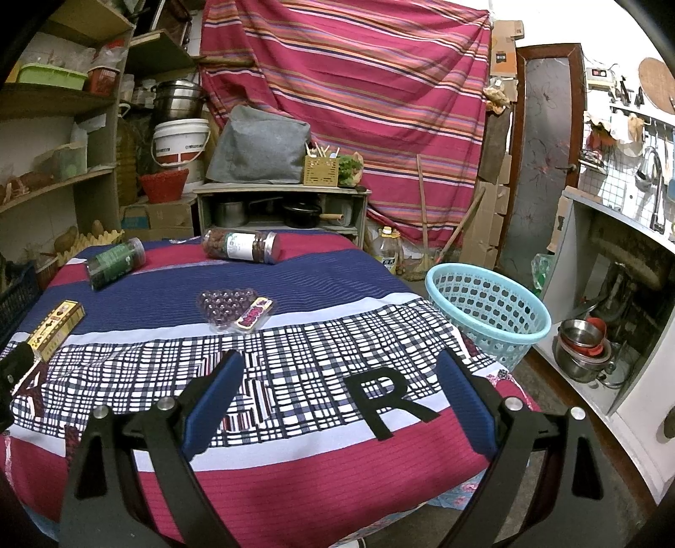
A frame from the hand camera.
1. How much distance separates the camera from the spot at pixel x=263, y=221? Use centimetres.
120.6 centimetres
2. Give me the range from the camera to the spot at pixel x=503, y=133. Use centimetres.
142.8 centimetres
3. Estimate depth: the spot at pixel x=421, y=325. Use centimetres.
31.6 centimetres
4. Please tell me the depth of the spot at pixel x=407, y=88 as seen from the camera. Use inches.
48.8 inches
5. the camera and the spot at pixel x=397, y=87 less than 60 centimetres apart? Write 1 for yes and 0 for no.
0
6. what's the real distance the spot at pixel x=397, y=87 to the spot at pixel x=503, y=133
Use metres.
0.901 metres
